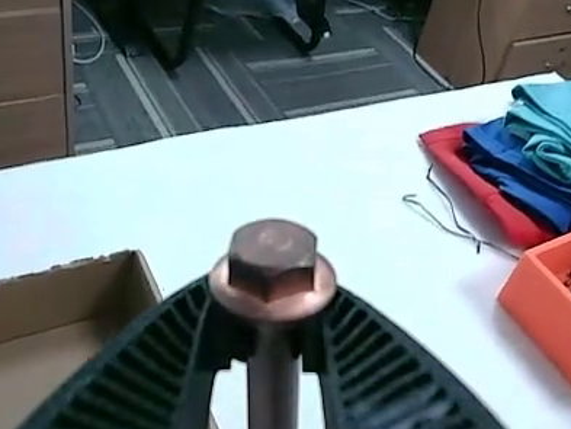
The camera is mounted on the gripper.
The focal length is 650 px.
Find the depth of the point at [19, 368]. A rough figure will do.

370 millimeters

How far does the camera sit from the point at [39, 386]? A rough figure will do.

365 millimeters

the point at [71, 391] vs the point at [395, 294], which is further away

The point at [395, 294]

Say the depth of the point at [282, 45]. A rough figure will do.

1839 millimeters

